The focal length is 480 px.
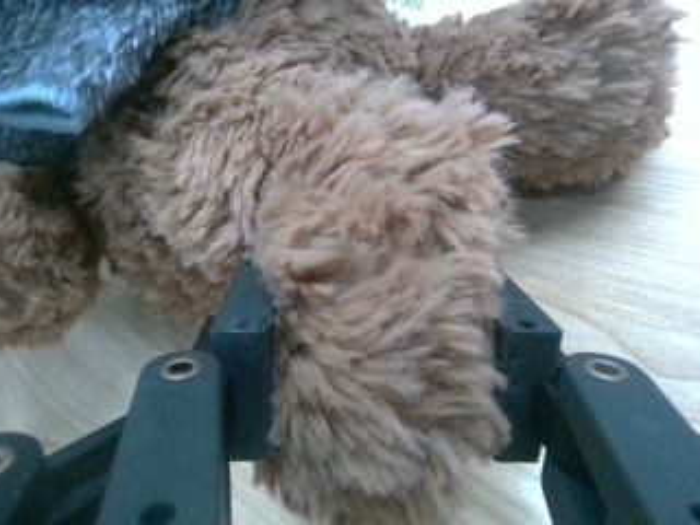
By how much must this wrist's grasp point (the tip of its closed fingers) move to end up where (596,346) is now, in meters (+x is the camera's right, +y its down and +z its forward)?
(0.070, 0.018, 0.031)

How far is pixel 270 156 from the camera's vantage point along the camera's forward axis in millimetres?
93

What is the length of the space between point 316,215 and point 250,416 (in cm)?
3.4

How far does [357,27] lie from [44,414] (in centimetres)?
20.3

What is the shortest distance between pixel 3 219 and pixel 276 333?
9.9cm

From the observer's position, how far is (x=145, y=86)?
118 millimetres

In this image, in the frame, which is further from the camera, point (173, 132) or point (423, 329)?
point (173, 132)

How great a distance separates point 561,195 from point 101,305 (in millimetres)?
229

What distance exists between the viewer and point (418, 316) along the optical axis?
7.4 cm

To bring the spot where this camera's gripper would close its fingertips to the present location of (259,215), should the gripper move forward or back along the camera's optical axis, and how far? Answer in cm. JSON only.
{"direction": "back", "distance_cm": 2.7}

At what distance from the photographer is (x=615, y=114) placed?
0.149 meters

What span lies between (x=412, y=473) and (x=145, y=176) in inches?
3.34

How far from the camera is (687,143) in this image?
7.50 inches

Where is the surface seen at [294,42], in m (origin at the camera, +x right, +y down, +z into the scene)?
(-0.014, -0.056, 0.120)

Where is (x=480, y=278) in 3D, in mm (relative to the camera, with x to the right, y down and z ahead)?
(21, 3, 78)

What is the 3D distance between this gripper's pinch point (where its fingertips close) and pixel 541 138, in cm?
8.6

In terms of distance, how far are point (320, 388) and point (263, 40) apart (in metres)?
0.088

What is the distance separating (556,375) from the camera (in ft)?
0.246

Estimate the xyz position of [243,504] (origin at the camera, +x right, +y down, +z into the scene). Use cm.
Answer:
(-3.2, 7.2, 14.0)

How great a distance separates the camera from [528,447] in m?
0.079

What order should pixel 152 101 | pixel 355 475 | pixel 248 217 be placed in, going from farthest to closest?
pixel 152 101 → pixel 248 217 → pixel 355 475

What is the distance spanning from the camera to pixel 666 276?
15.3cm

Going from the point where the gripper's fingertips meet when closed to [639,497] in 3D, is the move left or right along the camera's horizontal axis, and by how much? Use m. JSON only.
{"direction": "right", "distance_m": 0.026}

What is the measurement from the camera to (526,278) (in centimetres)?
17.0

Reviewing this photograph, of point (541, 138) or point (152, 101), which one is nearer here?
point (152, 101)

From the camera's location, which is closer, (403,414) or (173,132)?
(403,414)

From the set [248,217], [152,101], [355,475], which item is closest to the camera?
[355,475]
